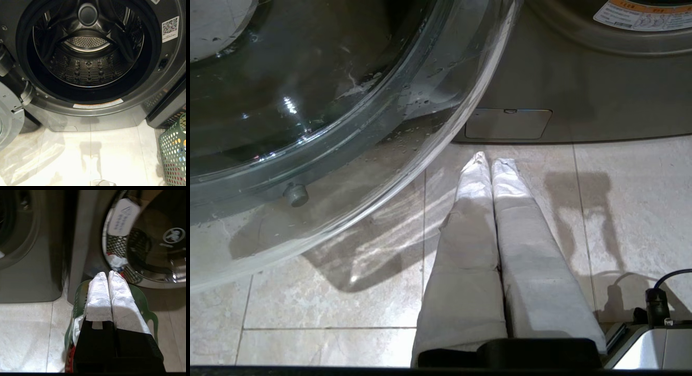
**From the surface at (414, 309), how far is the surface at (574, 63)?**
52.0 centimetres

**What's the depth of the surface at (674, 81) in this frame?**
56.3 centimetres

**Checking: how far is the surface at (581, 69) from my camera right now?**
53.0 centimetres

**which is nearer, the surface at (251, 299) or the surface at (574, 63)**
the surface at (574, 63)

**The surface at (404, 201) is less than 30 centimetres from camera, true?**
no

**how far away is the surface at (414, 309) from the camera in this shot**
65.9 centimetres

